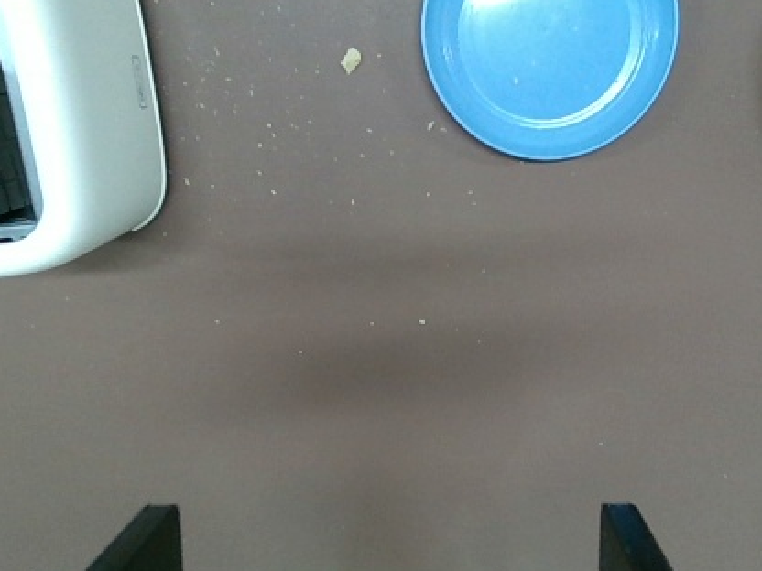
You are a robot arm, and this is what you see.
> Would moving the gripper 0.11 m in its pointing direction leave it still before the toaster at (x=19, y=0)?
Yes.
> Vertical misalignment, gripper frame, to the toaster: how much and which way? Report lengths in m.
It's 0.181 m up.
> Should the hand be moved left or right to match up with the toaster?
Left, judging by the image.
